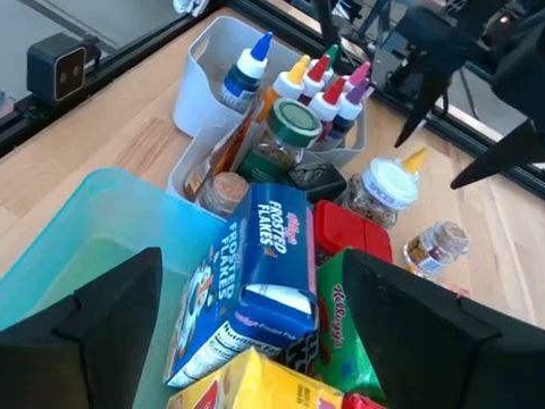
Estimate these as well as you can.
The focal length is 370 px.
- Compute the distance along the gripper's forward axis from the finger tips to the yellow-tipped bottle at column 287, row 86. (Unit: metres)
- approximately 0.263m
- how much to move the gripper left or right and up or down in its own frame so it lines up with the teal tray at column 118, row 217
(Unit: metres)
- 0.086m left and 0.049m down
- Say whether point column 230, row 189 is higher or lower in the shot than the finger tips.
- higher
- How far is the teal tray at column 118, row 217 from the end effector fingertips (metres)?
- approximately 0.179m
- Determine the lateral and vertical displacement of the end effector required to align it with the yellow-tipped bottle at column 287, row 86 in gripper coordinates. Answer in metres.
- 0.050m right and 0.035m up
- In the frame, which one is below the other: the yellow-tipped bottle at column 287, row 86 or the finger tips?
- the finger tips
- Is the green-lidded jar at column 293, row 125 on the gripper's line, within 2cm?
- no
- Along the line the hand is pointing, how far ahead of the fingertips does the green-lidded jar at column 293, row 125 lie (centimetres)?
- approximately 18.9cm
